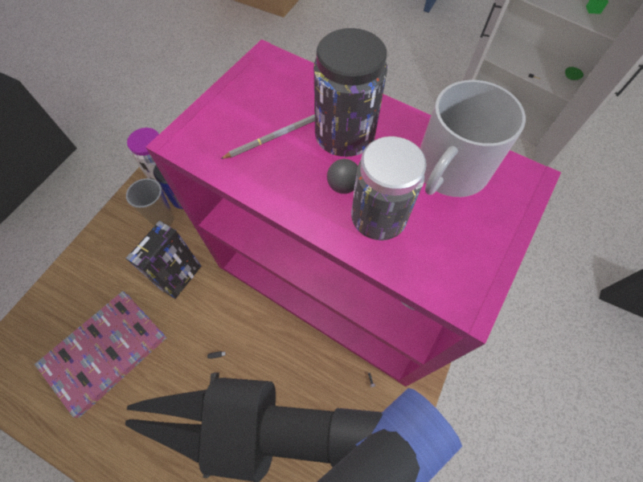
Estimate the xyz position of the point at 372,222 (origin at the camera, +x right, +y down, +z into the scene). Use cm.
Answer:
(5.2, -1.9, 38.9)

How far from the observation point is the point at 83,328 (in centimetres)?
75.6

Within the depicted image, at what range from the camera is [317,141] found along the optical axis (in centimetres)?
48.9

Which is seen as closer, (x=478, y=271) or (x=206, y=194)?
(x=478, y=271)

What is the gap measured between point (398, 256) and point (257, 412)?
217 millimetres

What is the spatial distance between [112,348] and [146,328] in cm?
6.9

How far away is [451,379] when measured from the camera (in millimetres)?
1575

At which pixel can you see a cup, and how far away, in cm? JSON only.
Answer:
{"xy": [146, 196], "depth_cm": 84.2}

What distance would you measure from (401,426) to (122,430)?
57.5 cm

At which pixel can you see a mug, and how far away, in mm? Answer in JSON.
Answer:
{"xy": [473, 122], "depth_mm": 458}

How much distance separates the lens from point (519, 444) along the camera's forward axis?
1470 millimetres

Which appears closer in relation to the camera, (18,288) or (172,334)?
(172,334)

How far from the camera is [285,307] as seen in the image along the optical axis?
77.8 centimetres

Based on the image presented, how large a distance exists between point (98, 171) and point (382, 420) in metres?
2.147

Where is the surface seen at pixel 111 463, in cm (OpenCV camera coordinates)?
(-36.6, 38.7, 67.1)

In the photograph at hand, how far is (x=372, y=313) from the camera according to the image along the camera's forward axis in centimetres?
58.1

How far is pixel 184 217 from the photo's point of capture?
0.891m

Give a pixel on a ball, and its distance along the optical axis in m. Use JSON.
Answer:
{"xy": [342, 176], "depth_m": 0.421}

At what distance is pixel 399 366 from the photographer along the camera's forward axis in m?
0.727

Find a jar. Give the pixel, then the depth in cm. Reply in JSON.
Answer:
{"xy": [387, 187], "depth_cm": 33.6}

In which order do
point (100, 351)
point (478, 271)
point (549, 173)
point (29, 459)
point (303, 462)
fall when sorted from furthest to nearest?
point (29, 459)
point (100, 351)
point (303, 462)
point (549, 173)
point (478, 271)
